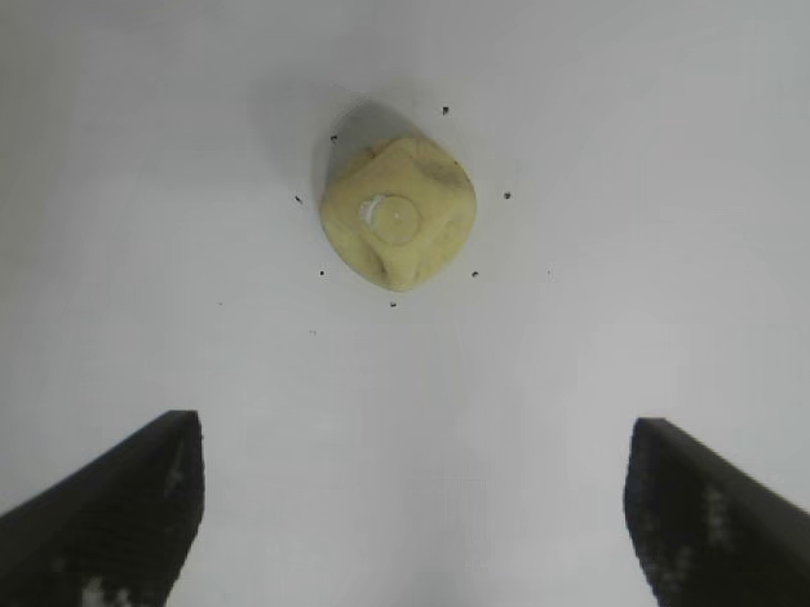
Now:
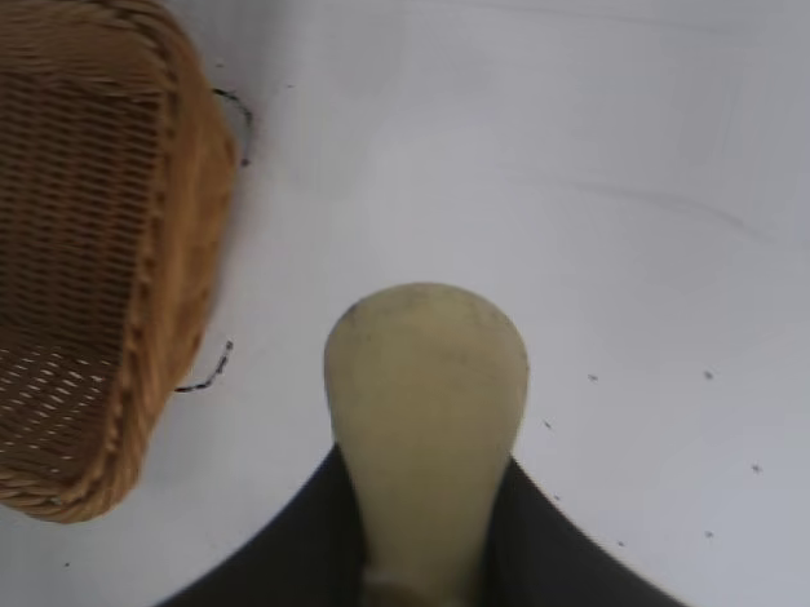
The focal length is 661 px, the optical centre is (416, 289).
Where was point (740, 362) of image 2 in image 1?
[437, 67]
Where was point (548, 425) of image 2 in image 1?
[265, 179]
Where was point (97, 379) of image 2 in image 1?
out of view
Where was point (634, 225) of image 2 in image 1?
out of view
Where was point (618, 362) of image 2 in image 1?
[318, 95]
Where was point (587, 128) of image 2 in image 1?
out of view
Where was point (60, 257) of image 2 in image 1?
out of view
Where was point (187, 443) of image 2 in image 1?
out of view
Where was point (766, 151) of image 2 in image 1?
out of view
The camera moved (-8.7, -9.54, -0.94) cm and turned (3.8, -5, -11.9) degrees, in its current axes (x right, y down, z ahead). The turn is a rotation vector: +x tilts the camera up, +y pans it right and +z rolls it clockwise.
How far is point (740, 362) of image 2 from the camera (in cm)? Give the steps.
In image 1: (437, 67)
Lens distortion: small
Without the rotation = (437, 67) rotated by (-3.8, 5, 11.9) degrees = (534, 128)
Disparity in y = 128 - 362 = -234 px
Pixels from centre = 128 - 289 = -161 px
Depth = (focal length · move down - pixels from centre · move ahead) / disparity = (661 · (-9.54) - (-161) · (-0.94)) / (-234) = (-6305.94 - 151.34) / (-234) = -6457.28 / (-234) = 27.6 cm
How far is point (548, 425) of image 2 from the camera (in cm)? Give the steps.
In image 1: (265, 179)
Lens distortion: small
Without the rotation = (265, 179) rotated by (-3.8, 5, 11.9) degrees = (346, 203)
Disparity in y = 203 - 425 = -222 px
Pixels from centre = 203 - 289 = -86 px
Depth = (focal length · move down - pixels from centre · move ahead) / disparity = (661 · (-9.54) - (-86) · (-0.94)) / (-222) = (-6305.94 - 80.84) / (-222) = -6386.78 / (-222) = 28.8 cm
